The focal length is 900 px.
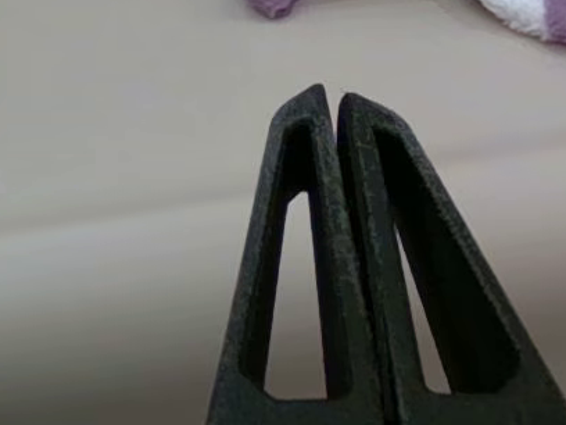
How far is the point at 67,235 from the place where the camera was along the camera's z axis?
0.216m

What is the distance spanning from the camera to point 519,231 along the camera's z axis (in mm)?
217

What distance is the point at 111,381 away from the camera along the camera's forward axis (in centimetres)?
21.7

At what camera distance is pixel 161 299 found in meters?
0.210

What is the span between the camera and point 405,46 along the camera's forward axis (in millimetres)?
258

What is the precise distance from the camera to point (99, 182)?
231 mm

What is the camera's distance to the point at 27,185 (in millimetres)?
232

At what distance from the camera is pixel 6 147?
0.242 metres

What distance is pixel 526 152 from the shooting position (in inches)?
8.91

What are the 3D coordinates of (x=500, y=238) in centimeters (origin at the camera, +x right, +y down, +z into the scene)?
(5.2, 0.6, 21.6)
